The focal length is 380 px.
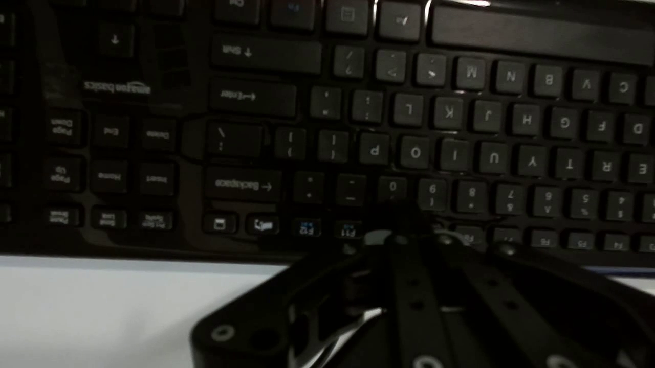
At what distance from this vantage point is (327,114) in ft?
0.543

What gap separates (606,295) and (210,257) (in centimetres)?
14.4

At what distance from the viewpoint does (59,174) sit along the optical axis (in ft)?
0.514

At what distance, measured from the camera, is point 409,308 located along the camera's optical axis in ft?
0.285

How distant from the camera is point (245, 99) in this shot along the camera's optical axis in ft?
0.531

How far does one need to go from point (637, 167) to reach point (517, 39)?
0.086 m

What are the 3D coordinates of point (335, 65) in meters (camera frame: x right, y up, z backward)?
(0.002, 0.053, -0.164)

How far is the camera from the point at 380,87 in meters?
0.169

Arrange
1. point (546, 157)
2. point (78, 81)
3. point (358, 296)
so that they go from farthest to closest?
point (546, 157) → point (78, 81) → point (358, 296)

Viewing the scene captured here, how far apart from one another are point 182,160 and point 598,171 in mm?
193

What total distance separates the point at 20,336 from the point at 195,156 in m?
0.130

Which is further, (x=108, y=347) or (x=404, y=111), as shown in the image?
(x=108, y=347)

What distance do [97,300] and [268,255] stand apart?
9.3 centimetres

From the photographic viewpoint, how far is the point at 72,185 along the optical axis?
15.7 cm

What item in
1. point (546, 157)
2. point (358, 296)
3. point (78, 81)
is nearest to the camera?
point (358, 296)

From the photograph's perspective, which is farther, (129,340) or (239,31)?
(129,340)

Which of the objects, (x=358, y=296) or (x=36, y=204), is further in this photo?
(x=36, y=204)

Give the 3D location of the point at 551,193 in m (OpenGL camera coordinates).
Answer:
(0.105, -0.004, -0.178)

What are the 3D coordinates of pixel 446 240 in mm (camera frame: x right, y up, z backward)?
(39, -19, -127)

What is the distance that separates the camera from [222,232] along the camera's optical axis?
6.51 inches

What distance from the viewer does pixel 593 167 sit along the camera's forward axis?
18.0 cm

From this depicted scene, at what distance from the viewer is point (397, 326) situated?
0.262 ft

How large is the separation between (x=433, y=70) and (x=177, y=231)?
0.441 ft
